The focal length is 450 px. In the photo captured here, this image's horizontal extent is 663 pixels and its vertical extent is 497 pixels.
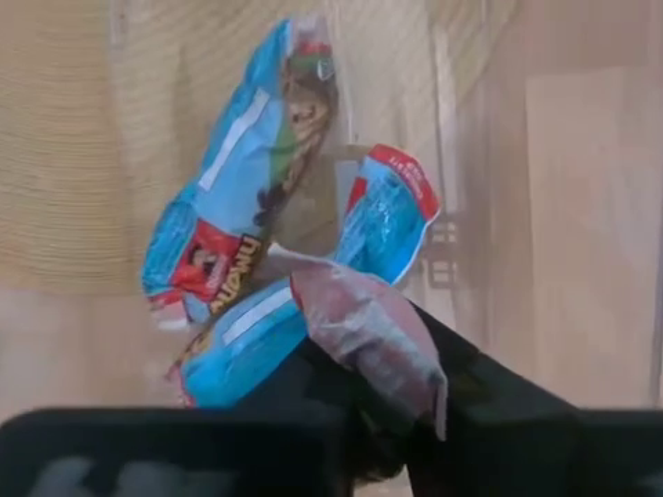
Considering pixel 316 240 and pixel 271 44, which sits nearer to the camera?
pixel 271 44

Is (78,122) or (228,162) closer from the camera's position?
(228,162)

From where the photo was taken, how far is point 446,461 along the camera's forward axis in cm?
6.2

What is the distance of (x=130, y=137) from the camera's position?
0.18 metres

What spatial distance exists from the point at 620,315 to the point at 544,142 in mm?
78

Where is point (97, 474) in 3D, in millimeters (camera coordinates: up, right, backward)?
(-18, -19, -35)

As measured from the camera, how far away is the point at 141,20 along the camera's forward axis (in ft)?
0.57

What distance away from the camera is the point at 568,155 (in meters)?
0.18

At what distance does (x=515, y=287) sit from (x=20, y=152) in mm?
214

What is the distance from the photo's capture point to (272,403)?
5.8 cm

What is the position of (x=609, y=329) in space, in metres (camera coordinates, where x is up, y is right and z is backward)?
(-0.033, 0.115, -0.184)

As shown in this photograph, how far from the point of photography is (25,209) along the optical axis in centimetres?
18.5

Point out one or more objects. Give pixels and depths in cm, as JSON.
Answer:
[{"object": "blue-wrapped granola bar", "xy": [368, 332], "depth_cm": 7.7}]

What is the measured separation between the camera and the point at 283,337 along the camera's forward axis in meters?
0.15

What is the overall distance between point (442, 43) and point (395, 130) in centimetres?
3.7

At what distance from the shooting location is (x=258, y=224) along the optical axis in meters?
0.16
